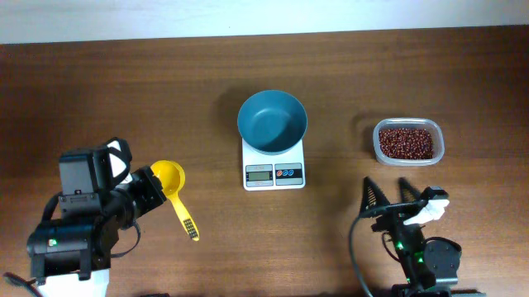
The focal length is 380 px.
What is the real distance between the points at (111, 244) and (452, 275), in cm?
49.8
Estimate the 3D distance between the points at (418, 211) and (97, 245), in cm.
59.0
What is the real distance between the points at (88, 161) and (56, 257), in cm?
11.9
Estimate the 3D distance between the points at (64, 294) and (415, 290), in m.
0.536
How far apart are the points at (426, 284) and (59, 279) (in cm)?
53.4
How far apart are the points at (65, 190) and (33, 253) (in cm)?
8.4
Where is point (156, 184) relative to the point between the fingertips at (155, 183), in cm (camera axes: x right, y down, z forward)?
0.5, 0.0, -1.1
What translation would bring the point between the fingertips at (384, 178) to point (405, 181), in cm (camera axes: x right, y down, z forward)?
4.6, 0.6, 1.2
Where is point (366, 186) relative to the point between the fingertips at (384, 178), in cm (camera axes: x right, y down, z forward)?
-4.5, 1.4, -3.0
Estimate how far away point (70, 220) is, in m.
0.438
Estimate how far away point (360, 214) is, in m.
0.724
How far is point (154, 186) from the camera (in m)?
0.590
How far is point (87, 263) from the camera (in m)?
0.417
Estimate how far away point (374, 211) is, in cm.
69.0
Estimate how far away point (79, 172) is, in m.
0.469
